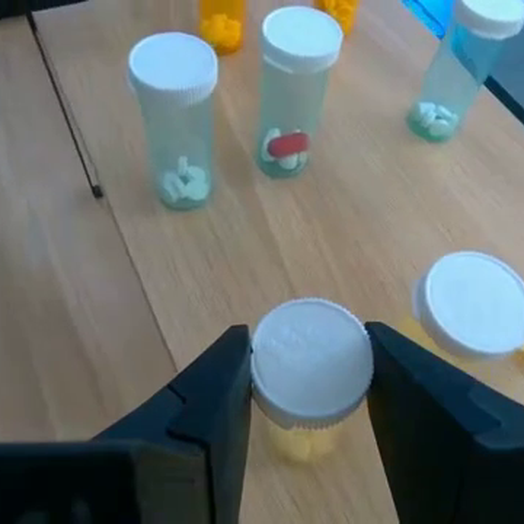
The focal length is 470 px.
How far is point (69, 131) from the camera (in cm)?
39.3
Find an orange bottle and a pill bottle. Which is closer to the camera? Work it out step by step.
Orange bottle: pixel (230, 37), depth: about 23.1 cm
Pill bottle: pixel (310, 342), depth: about 9.6 cm
Compare the depths: 9.6 < 23.1
Closer to the camera: pill bottle
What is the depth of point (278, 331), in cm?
9.7
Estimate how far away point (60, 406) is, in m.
0.284
